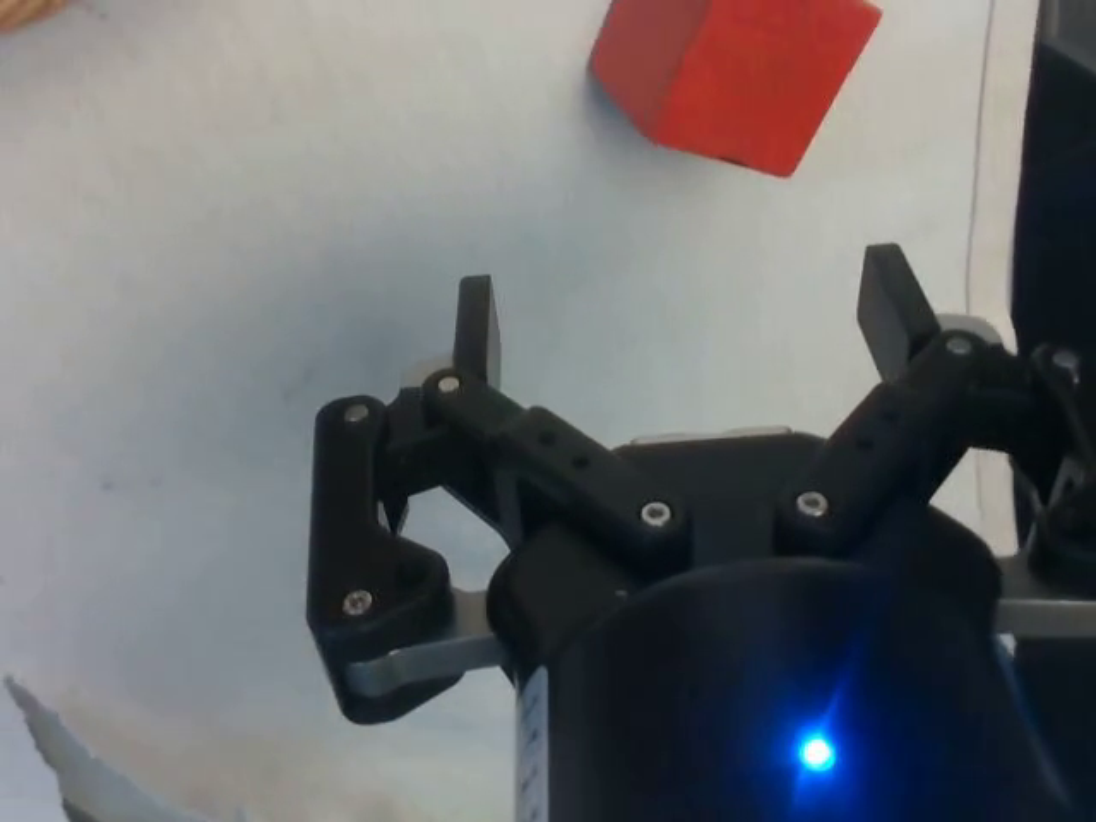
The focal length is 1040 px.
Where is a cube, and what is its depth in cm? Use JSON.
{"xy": [737, 77], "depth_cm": 26.7}
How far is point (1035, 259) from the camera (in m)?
0.42
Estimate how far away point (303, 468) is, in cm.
37.4
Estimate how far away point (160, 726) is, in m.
0.44
